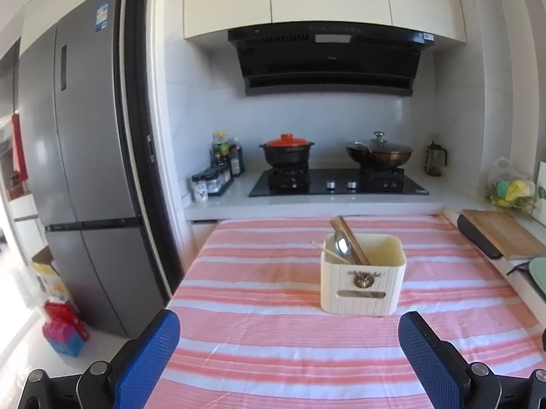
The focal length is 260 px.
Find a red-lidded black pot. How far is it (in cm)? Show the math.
Position in the image: (288, 152)
Edges: (264, 150), (309, 150)
Size in the image = 309 - 264 = 45 px
Real size ≈ 20.0 cm
Depth = focal length × real size / size in the image = 260 × 20.0 / 45 = 115.6 cm
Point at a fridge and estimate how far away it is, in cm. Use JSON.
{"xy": [78, 153], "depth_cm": 81.0}
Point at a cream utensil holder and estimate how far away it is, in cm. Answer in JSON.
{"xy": [349, 289], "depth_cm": 47.8}
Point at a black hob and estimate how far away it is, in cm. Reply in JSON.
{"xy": [290, 180], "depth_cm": 113.1}
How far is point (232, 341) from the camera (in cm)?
46.2
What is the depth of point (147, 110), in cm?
72.1
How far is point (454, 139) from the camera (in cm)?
106.9
